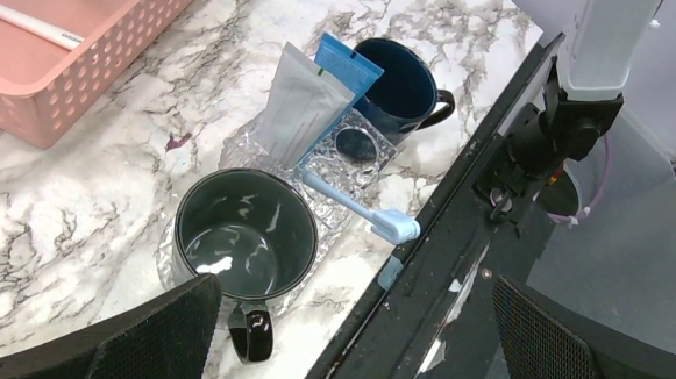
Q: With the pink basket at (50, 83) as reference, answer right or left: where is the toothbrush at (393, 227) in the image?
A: Right
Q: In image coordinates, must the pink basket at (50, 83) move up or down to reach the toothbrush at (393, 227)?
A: Down
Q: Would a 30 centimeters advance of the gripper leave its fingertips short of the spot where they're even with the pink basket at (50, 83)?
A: No
